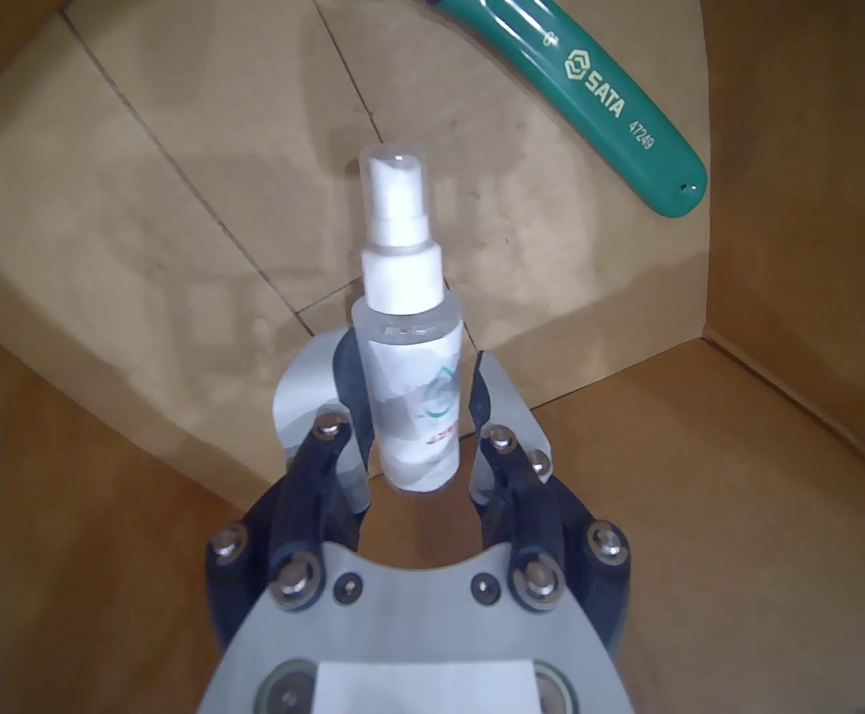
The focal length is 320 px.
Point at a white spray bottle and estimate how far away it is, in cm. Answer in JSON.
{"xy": [407, 320], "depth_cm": 10.5}
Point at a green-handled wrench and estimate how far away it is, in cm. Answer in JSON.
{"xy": [538, 38], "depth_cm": 8.5}
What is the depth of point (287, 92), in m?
0.089
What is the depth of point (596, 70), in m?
0.090
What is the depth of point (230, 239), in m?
0.110
